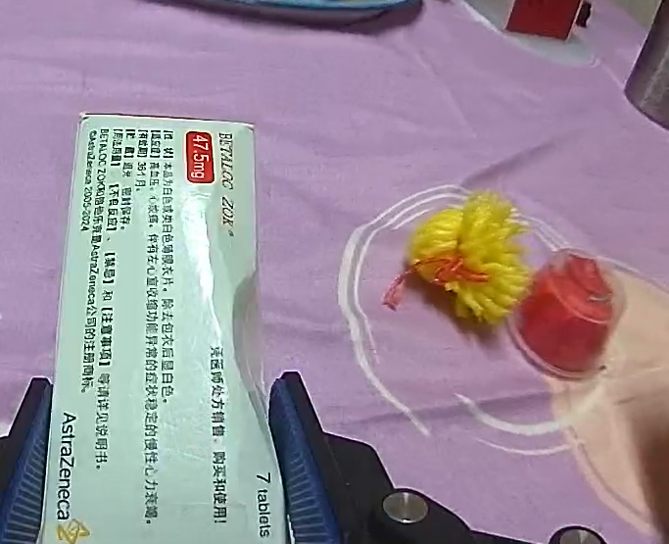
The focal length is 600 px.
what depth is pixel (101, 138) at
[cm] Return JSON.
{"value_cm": 13.3}
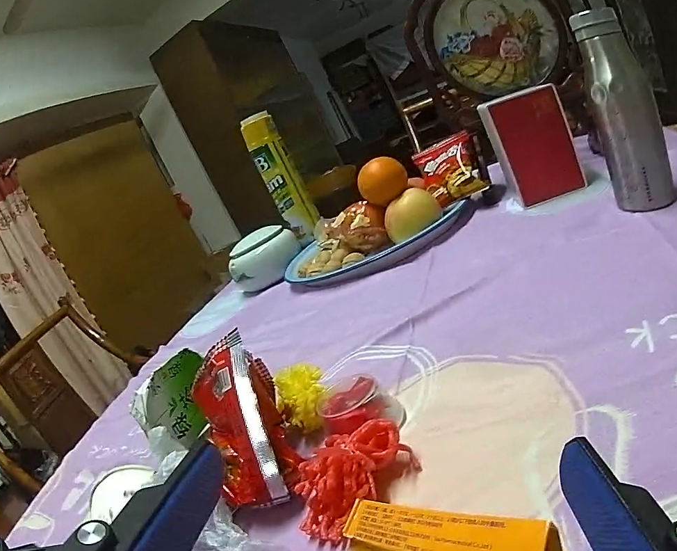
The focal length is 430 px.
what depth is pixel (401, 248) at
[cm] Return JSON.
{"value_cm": 53.6}
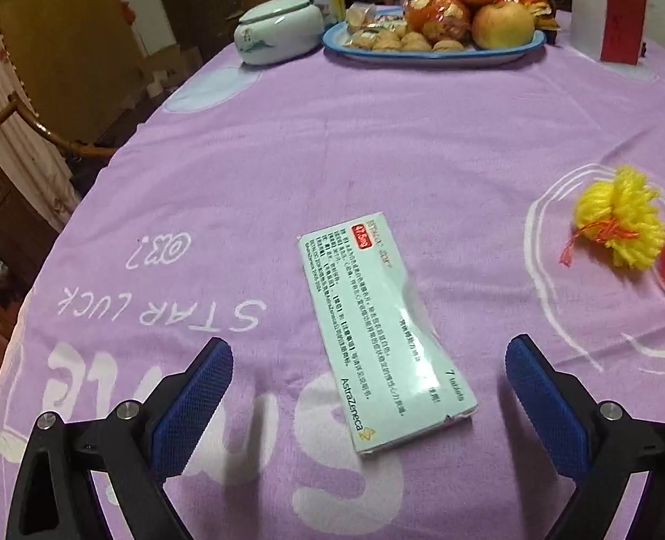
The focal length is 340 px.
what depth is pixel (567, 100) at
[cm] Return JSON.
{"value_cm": 22.9}
